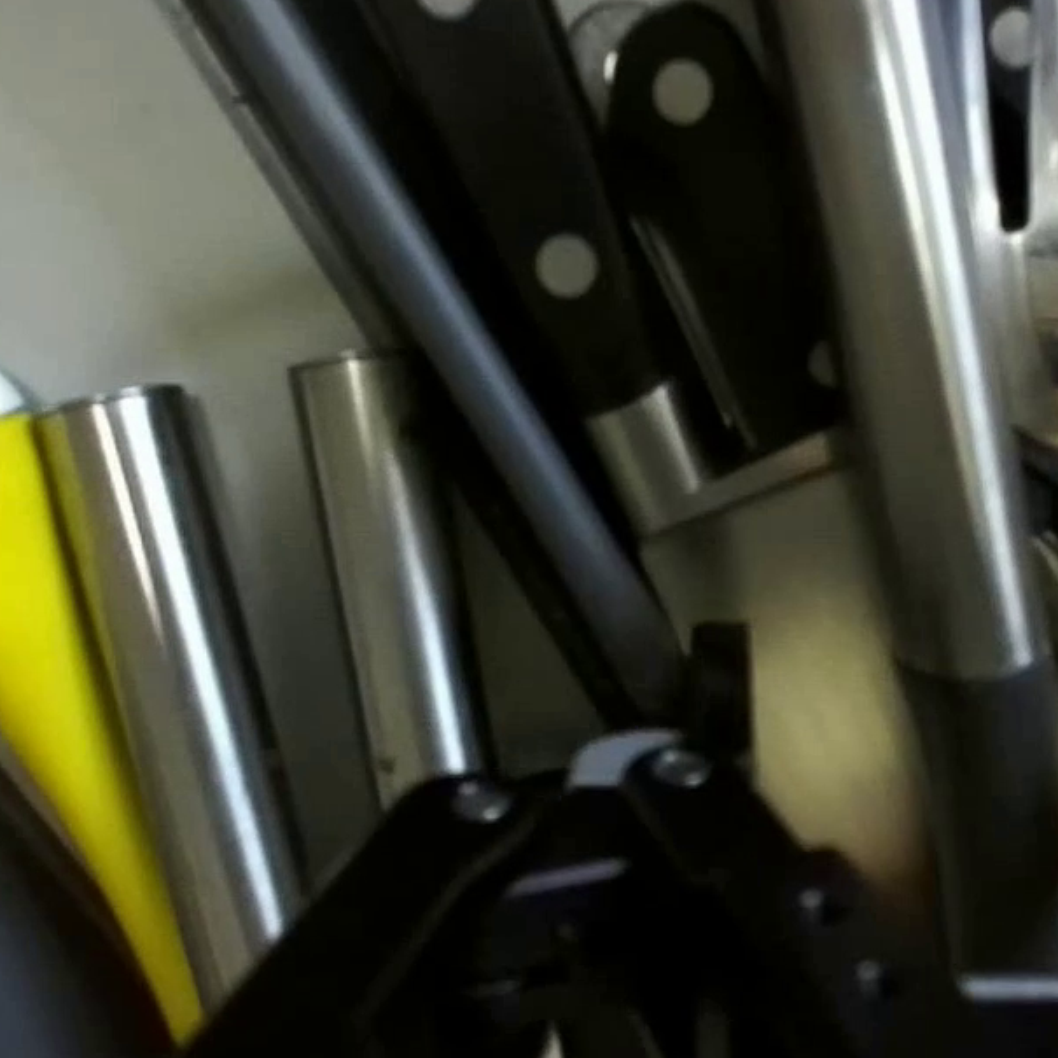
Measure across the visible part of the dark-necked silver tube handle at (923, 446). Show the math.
Actual span ≈ 1.7 cm
Endpoints: (863, 458), (1009, 430)
Span in the image = sqrt((1009 - 863)^2 + (458 - 430)^2) = 149 px
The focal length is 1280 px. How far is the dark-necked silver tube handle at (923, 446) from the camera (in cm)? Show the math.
Distance = focal length * actual span / span in the image = 1280 * 1.7 / 149 = 14.6 cm
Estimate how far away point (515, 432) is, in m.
0.165
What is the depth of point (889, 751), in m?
0.185
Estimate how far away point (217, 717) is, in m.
0.173
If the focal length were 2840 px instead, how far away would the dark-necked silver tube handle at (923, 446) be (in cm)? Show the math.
Distance = focal length * actual span / span in the image = 2840 * 1.7 / 149 = 32.4 cm
